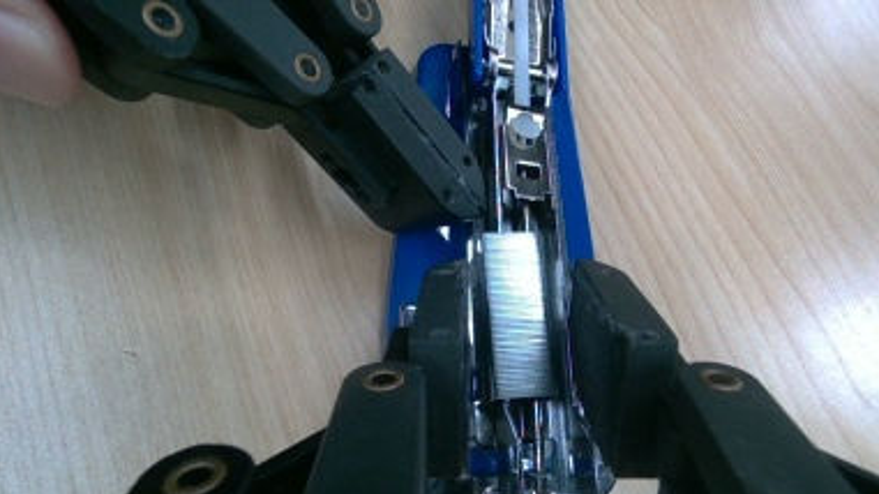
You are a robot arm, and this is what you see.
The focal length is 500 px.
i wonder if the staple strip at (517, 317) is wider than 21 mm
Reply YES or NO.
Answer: NO
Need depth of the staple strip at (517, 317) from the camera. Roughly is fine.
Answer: approx. 9 cm
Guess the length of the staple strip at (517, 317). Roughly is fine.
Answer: approx. 3 cm
